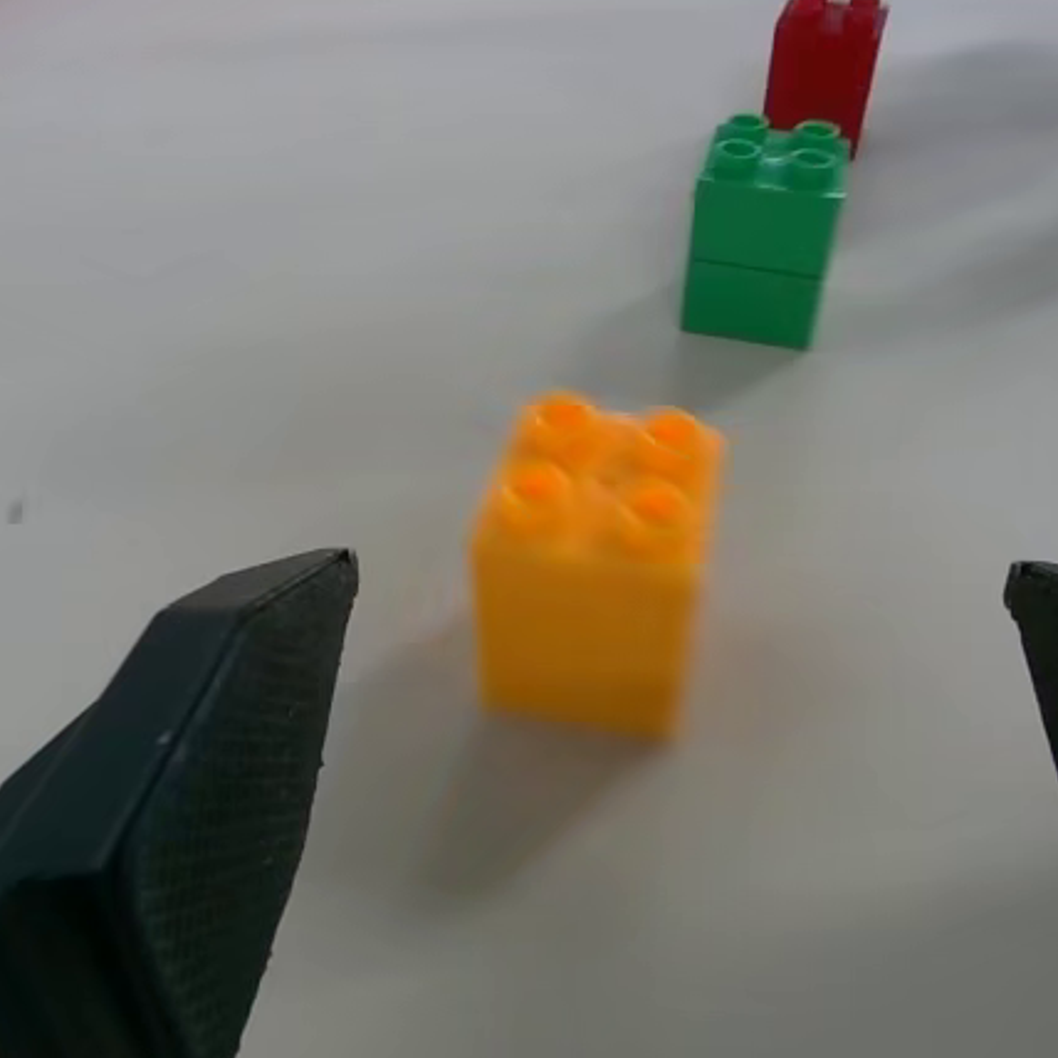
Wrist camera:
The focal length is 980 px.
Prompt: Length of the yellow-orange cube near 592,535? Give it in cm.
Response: about 4.8 cm

